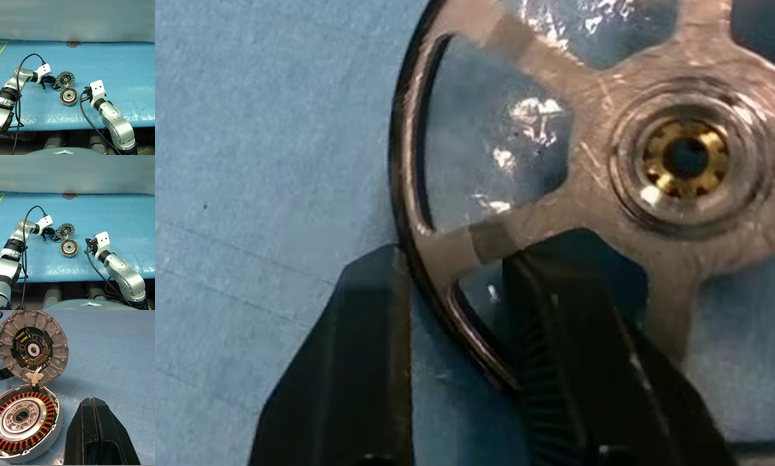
Tell me how far into the scene the surface at (x=696, y=439) sits, measured from the camera. In centimetres, please.
6.8 cm
please estimate depth for the surface at (x=287, y=87)
In centimetres, please.
12.5 cm
Tell me if the surface at (x=249, y=40) is farther away than the rotor at pixel (x=687, y=157). Reply YES or NO.
YES
Need to know the nearer one: the surface at (x=748, y=329) or the surface at (x=667, y=402).
the surface at (x=667, y=402)
Estimate how far from the lens the surface at (x=170, y=347) is. In centimetres, please.
11.5 cm
how far between the surface at (x=696, y=439) and the rotor at pixel (x=687, y=157)
In centimetres, please.
3.6 cm
depth of the surface at (x=177, y=11)
In centimetres, please.
13.0 cm
